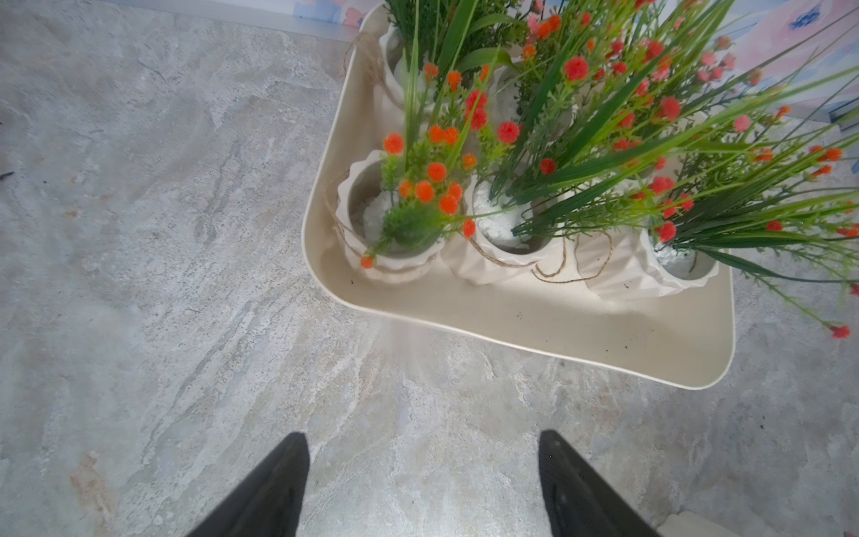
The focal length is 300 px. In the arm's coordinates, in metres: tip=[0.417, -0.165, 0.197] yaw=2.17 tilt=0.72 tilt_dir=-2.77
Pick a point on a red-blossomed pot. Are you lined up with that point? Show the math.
Red-blossomed pot: pixel (633, 276)
Spot straight below the gripper: (385, 381)
Offset right in the image ~ 0.218 m
Offset up in the image ~ 0.085 m
Image right, in the arm's axes = (cos(yaw), sin(yaw)) = (cos(2.17), sin(2.17)) = (-0.564, 0.826)
Image up, in the arm's axes = (-sin(yaw), cos(yaw)) = (-0.826, -0.564)
Move = offset right * image right + offset up * image up = 0.218 * (-0.564, 0.826) + 0.085 * (-0.826, -0.564) = (-0.193, 0.132) m
Goal = tip + move = (0.417, -0.165) + (-0.193, 0.132) = (0.224, -0.033) m
Length of the move = sqrt((-0.193)**2 + 0.132**2) = 0.234 m
Lined up (within 0.02 m)? 0.234 >= 0.02, so no
